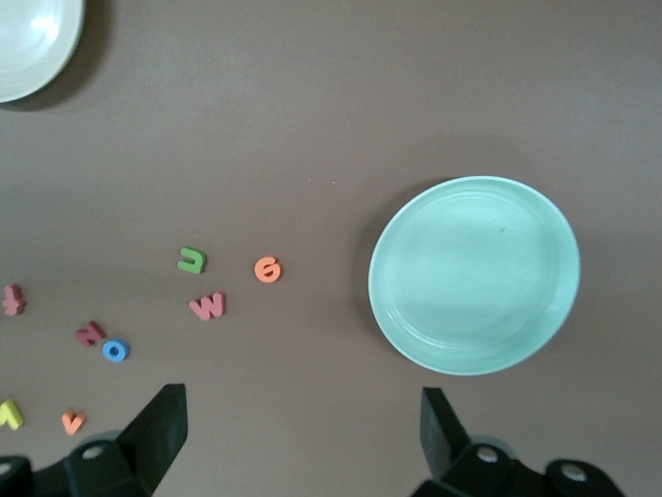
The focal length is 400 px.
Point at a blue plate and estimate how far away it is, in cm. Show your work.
Position in the image: (474, 276)
Edge pixels: (378, 323), (570, 227)
Size in pixels = √((570 − 378)² + (323 − 227)²) = 215 px
Actual size ≈ 19.8 cm
Depth = focal length × actual size / size in pixels = 400 × 19.8 / 215 = 36.8 cm
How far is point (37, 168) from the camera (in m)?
0.393
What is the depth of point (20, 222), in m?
0.408
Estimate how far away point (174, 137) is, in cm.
38.1
